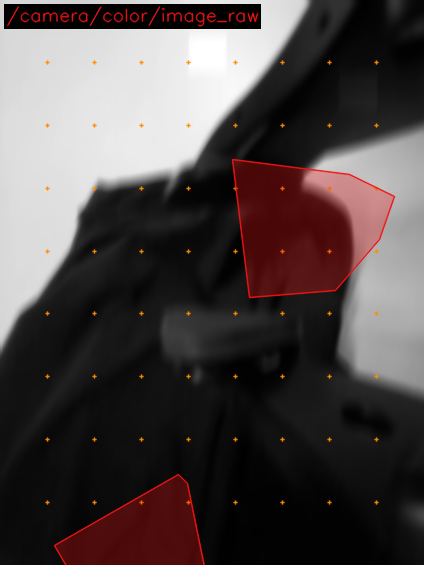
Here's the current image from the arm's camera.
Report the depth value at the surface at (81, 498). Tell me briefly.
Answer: 153 millimetres, roughly.
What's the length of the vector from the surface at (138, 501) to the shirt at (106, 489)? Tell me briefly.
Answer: Roughly 16 millimetres in a straight line.
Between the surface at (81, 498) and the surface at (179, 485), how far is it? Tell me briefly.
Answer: 45 millimetres or so.
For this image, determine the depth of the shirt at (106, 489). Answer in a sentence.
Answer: I'd say 154 millimetres.
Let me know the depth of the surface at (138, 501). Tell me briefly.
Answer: Depth: 152 millimetres.
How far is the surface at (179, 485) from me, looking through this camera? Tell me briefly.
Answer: Roughly 151 millimetres from the viewpoint.
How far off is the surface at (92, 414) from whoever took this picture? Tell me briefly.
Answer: Looks like 156 millimetres.
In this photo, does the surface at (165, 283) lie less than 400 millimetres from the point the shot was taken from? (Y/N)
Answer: Y
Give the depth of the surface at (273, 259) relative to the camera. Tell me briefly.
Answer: Roughly 159 millimetres.
